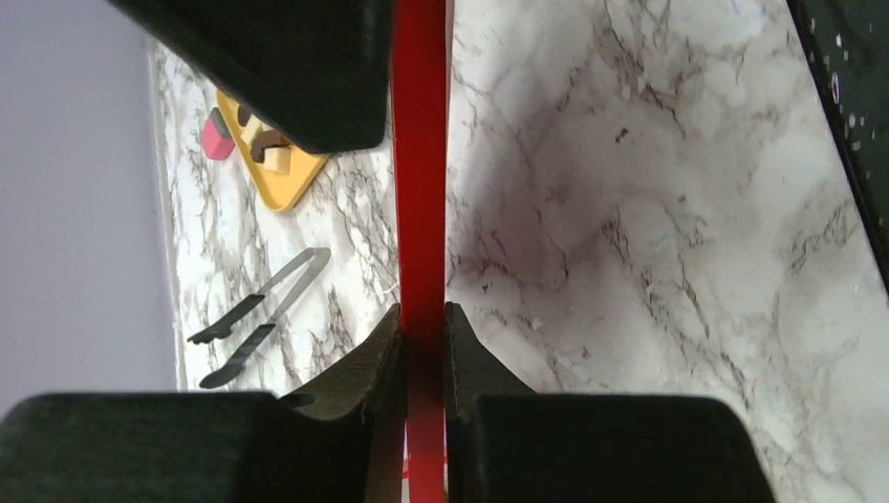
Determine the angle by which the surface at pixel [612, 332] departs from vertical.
90°
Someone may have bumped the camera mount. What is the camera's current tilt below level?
53°
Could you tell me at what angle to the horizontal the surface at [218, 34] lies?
54°
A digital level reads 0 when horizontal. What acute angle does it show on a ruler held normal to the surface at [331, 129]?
6°
